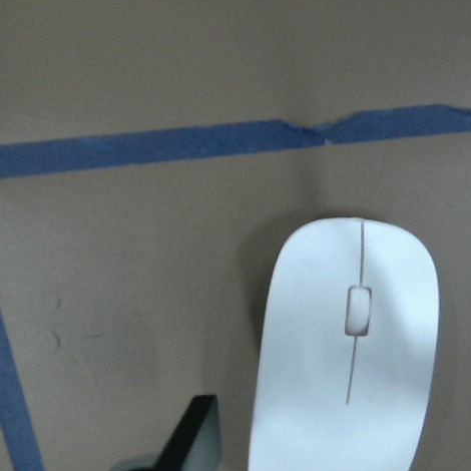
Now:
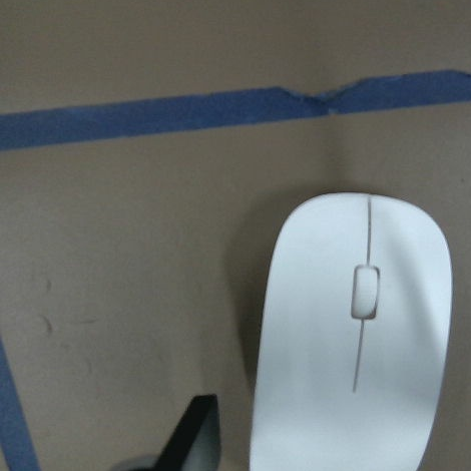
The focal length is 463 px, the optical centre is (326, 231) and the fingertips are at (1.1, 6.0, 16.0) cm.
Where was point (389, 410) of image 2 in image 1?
[380, 419]
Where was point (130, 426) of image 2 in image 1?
[134, 433]
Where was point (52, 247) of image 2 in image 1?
[63, 266]
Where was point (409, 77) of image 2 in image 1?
[399, 111]
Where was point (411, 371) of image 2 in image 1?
[400, 384]
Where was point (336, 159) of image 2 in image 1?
[331, 186]
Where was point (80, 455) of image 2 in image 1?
[85, 462]
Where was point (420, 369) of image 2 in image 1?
[409, 381]
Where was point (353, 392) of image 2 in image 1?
[346, 404]
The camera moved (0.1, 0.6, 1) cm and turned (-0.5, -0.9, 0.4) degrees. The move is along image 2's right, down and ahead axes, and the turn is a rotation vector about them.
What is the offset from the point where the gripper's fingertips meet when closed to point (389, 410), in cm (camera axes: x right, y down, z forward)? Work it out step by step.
Match in image 1: (380, 419)
Lens distortion: small
Corrected for the turn = (380, 419) rotated by (0.5, 0.9, -0.4) degrees = (388, 414)
Shift in y = 414 - 410 = 4 px, too small to triangulate
Estimated depth ~ 14.2 cm
Right of the camera = (x - centre x) * depth / focal length = (389 - 326) * 14.2 / 463 = 1.9 cm
Down from the camera = (y - centre y) * depth / focal length = (410 - 231) * 14.2 / 463 = 5.5 cm
From the fingertips = (right, down, depth) - fingertips = (1.9, 5.5, 14.2) - (1.1, 6.0, 16.0) = (0.8, -0.5, -1.8) cm
Between the fingers? yes
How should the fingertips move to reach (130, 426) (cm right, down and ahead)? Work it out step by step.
Match in image 1: (134, 433)
Lens distortion: small
Corrected for the turn = (134, 433) rotated by (0.5, 0.9, -0.4) degrees = (145, 428)
Shift in x = 145 - 130 = 15 px
Pixels from centre = 145 - 326 = -181 px
Depth = (focal length * move right - pixels from centre * move ahead) / shift = (463 * 0.1 - (-181) * 1) / 15 = (46.3 - (-181)) / 15 = 227.3 / 15 = 15.2 cm
Right of the camera = (x - centre x) * depth / focal length = (130 - 326) * 15.2 / 463 = -6.4 cm
Down from the camera = (y - centre y) * depth / focal length = (426 - 231) * 15.2 / 463 = 6.4 cm
From the fingertips = (right, down, depth) - fingertips = (-6.4, 6.4, 15.2) - (1.1, 6.0, 16.0) = (-7.5, 0.4, -0.8) cm
Between the fingers? no
